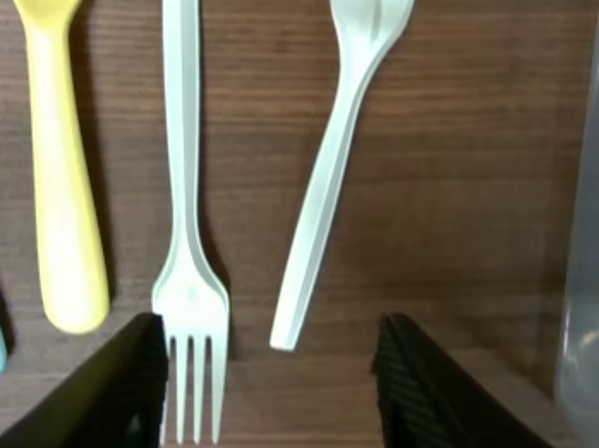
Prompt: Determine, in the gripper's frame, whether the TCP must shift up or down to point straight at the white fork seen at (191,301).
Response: down

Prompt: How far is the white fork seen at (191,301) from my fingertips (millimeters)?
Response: 104

